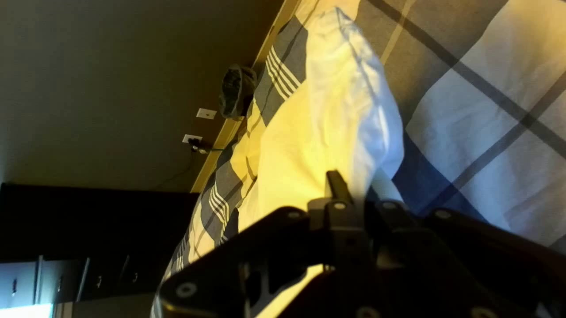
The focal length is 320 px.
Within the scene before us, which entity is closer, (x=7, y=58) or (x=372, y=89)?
(x=372, y=89)

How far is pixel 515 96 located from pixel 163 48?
164.1cm

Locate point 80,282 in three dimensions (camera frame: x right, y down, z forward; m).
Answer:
(-1.252, 0.750, 1.984)

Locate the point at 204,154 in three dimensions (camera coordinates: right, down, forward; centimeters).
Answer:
(-56.3, -3.8, 225.2)

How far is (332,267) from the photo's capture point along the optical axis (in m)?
0.088

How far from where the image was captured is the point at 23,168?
5.989 ft

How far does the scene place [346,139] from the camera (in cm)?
15.9

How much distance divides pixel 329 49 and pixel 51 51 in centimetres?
169.2

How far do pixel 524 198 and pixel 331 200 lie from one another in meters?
0.208

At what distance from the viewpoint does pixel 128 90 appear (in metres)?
1.708

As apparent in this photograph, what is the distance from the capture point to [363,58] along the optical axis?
0.171m

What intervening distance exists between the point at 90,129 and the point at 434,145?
1.928 meters

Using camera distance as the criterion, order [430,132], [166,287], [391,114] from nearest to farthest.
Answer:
[166,287]
[391,114]
[430,132]

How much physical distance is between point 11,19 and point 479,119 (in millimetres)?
1702

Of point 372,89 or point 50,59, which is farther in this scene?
point 50,59

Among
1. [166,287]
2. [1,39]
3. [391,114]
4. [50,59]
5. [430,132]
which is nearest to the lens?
[166,287]

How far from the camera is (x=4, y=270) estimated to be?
1.683m

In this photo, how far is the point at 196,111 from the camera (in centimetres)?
196.8

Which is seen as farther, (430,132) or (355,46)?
(430,132)

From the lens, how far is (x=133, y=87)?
1.704m

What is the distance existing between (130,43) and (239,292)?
1.722 metres

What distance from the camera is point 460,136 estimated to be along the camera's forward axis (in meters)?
0.297

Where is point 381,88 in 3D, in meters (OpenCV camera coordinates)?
(0.048, -0.036, 0.162)
